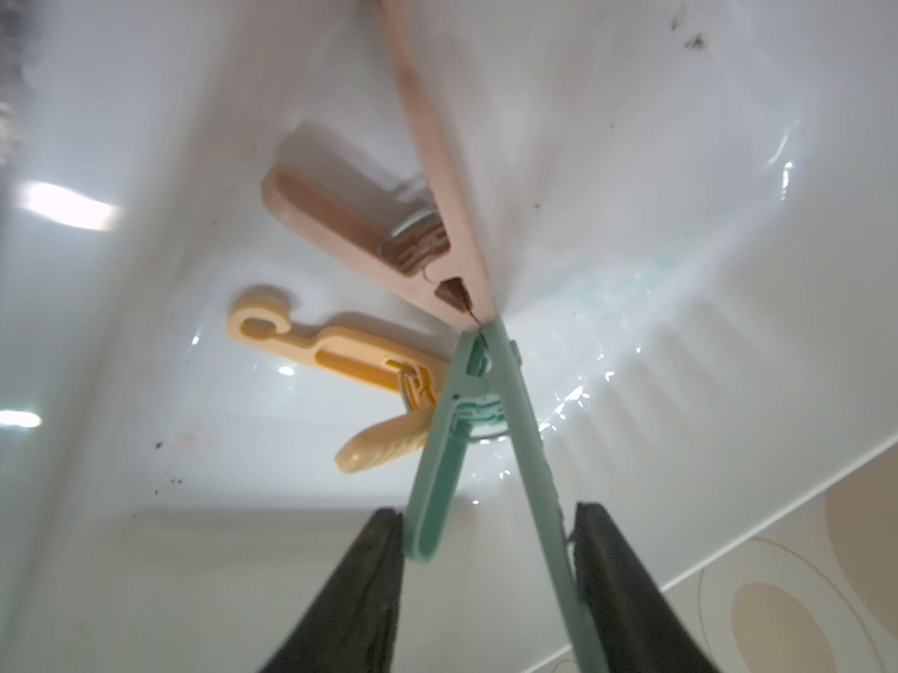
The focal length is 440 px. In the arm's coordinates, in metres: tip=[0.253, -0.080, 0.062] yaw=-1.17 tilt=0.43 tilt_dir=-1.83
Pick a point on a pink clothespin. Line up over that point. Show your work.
Pink clothespin: pixel (422, 260)
Going straight down, the gripper lands at: (461, 436)
Gap right in the picture ≈ -0.002 m
Gap up in the picture ≈ 0.041 m
Picture right, in the arm's axes = (cos(yaw), sin(yaw)) = (cos(-1.17), sin(-1.17)) = (0.390, -0.921)
Picture up, in the arm's axes = (-sin(yaw), cos(yaw)) = (0.921, 0.390)
Move = gap right * picture right + gap up * picture up = -0.002 * (0.390, -0.921) + 0.041 * (0.921, 0.390) = (0.037, 0.018) m
Target = tip + move = (0.253, -0.080) + (0.037, 0.018) = (0.290, -0.062) m
Length of the move = sqrt(0.037^2 + 0.018^2) = 0.041 m
Lined up before moving (within 0.02 m)? 0.041 >= 0.02, so no
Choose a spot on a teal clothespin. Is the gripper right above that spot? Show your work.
Teal clothespin: pixel (483, 392)
Going straight down, the gripper lands at: (461, 436)
Gap right in the picture ≈ 0.006 m
Gap up in the picture ≈ 0.013 m
Picture right, in the arm's axes = (cos(yaw), sin(yaw)) = (cos(-1.17), sin(-1.17)) = (0.390, -0.921)
Picture up, in the arm's axes = (-sin(yaw), cos(yaw)) = (0.921, 0.390)
Move = gap right * picture right + gap up * picture up = 0.006 * (0.390, -0.921) + 0.013 * (0.921, 0.390) = (0.014, 0.000) m
Target = tip + move = (0.253, -0.080) + (0.014, 0.000) = (0.267, -0.080) m
Length of the move = sqrt(0.014^2 + 0.000^2) = 0.014 m
Lined up (within 0.02 m)? 0.014 < 0.02, so yes
